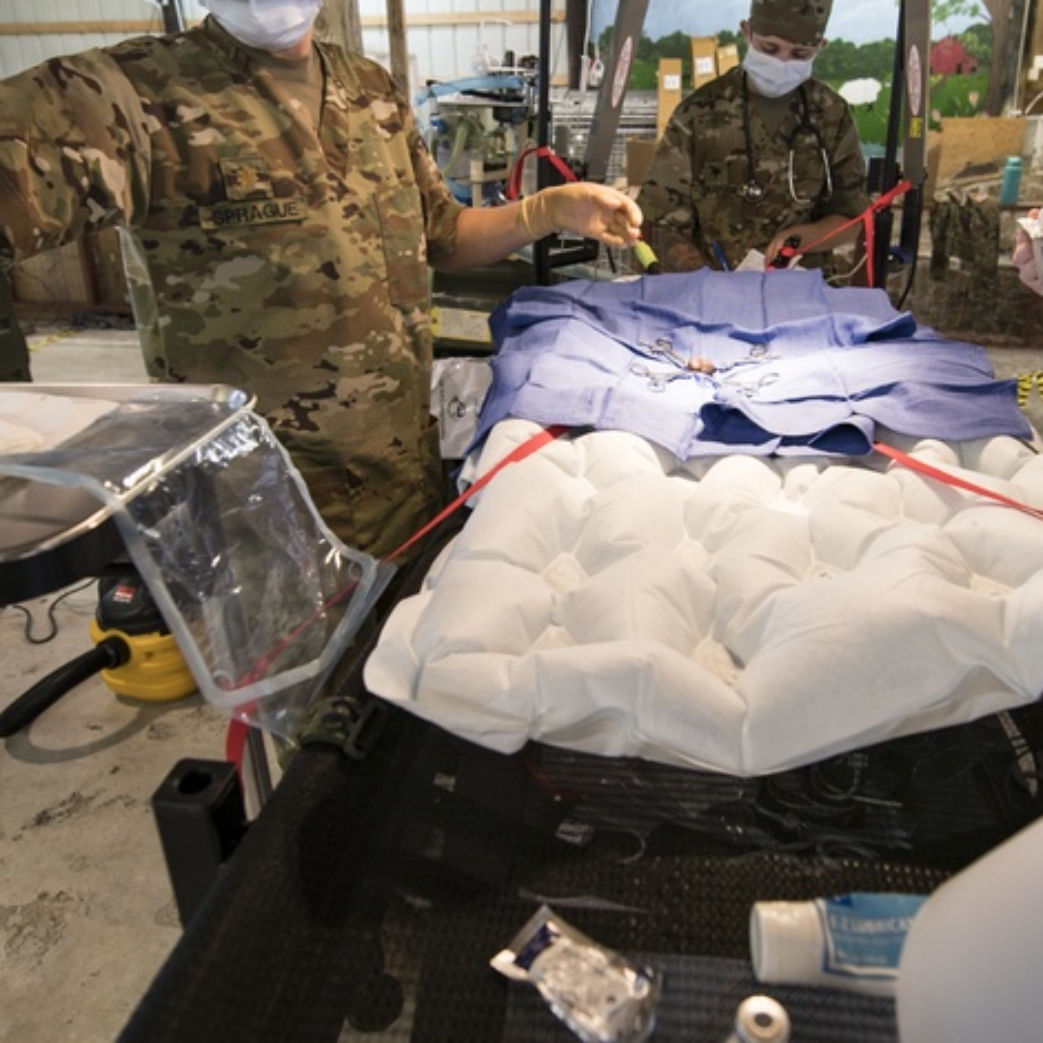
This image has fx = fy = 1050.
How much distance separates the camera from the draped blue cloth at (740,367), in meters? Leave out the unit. 1.33
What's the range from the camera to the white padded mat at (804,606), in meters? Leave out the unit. 0.72
